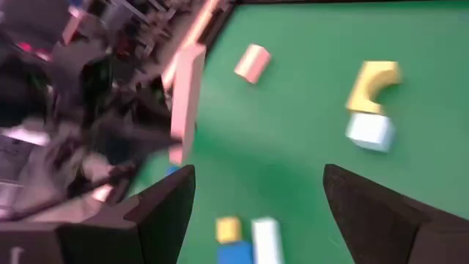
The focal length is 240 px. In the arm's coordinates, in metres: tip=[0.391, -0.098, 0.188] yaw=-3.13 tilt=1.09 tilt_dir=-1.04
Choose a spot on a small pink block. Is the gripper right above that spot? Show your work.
Small pink block: pixel (251, 62)
Spot straight below the gripper: (379, 222)
Error right in the picture ~ -0.122 m
Error up in the picture ~ 0.275 m
Picture right, in the arm's axes = (cos(yaw), sin(yaw)) = (cos(-3.13), sin(-3.13)) = (-1.000, -0.012)
Picture up, in the arm's axes = (-sin(yaw), cos(yaw)) = (0.012, -1.000)
Move = error right * picture right + error up * picture up = -0.122 * (-1.000, -0.012) + 0.275 * (0.012, -1.000) = (0.125, -0.274) m
Target = tip + move = (0.391, -0.098) + (0.125, -0.274) = (0.516, -0.372) m
Length of the move = sqrt(0.125**2 + (-0.274)**2) = 0.301 m
Lined up (within 0.02 m)? 0.301 >= 0.02, so no
